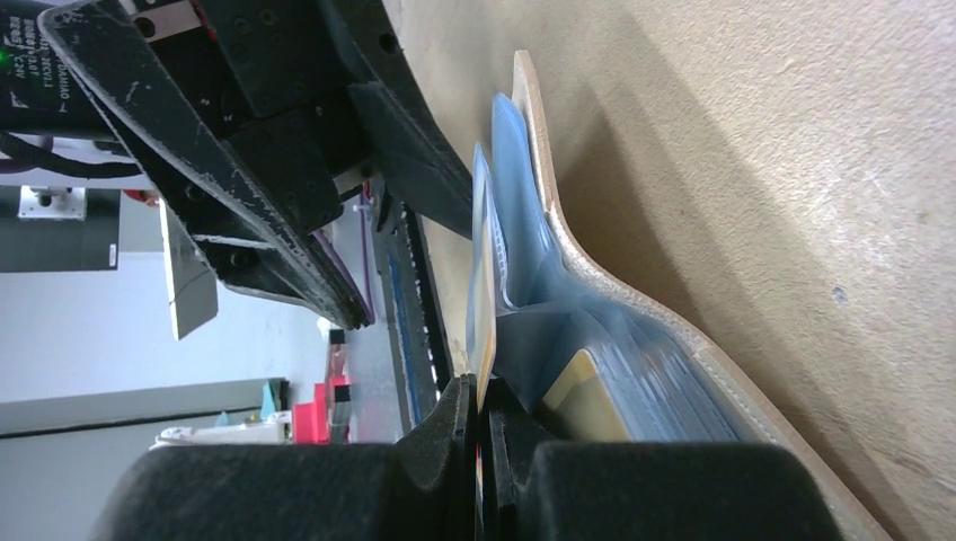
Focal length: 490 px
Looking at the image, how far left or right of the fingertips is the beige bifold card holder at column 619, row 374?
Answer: Right: 3.5 cm
